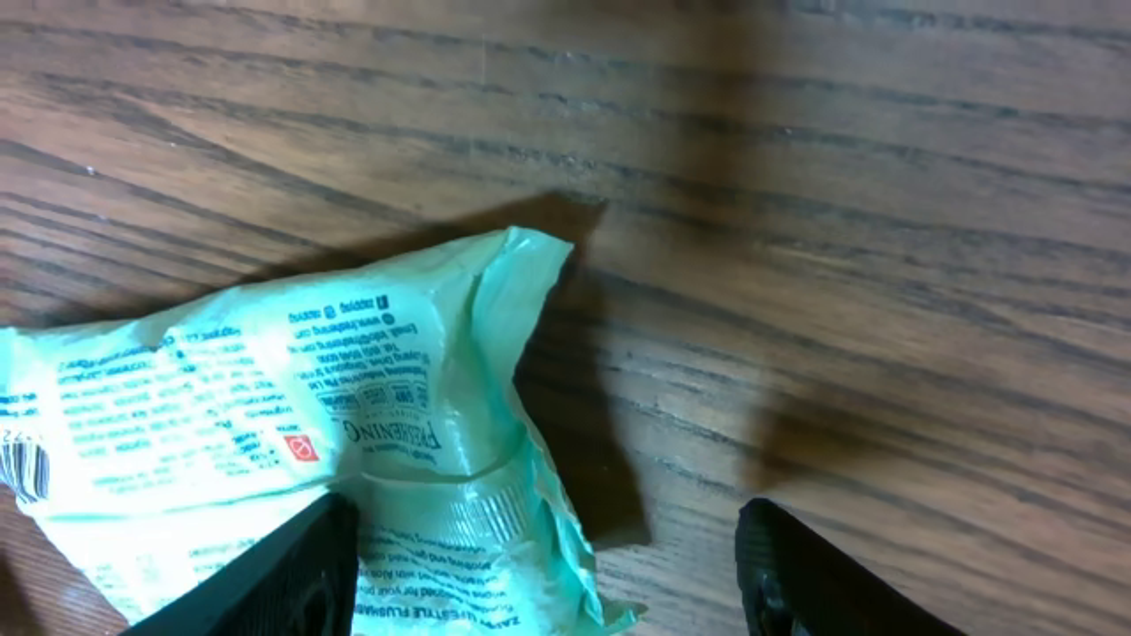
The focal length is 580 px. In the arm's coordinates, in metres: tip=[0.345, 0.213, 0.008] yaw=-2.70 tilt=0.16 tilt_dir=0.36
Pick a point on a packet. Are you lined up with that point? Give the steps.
Packet: at (264, 424)
Going straight down, the gripper lands at: (561, 517)
Offset right in the picture ≈ -0.051 m
Offset up in the picture ≈ 0.014 m
Picture right, in the arm's axes = (cos(yaw), sin(yaw)) = (cos(-2.70), sin(-2.70)) = (-0.904, -0.427)
Picture up, in the arm's axes = (-sin(yaw), cos(yaw)) = (0.427, -0.904)
Move = offset right × picture right + offset up × picture up = -0.051 × (-0.904, -0.427) + 0.014 × (0.427, -0.904) = (0.052, 0.009) m
Target = tip + move = (0.345, 0.213) + (0.052, 0.009) = (0.397, 0.222) m
Distance to move = √(0.052² + 0.009²) = 0.053 m
Lined up (within 0.02 m)? 0.053 ≥ 0.02, so no
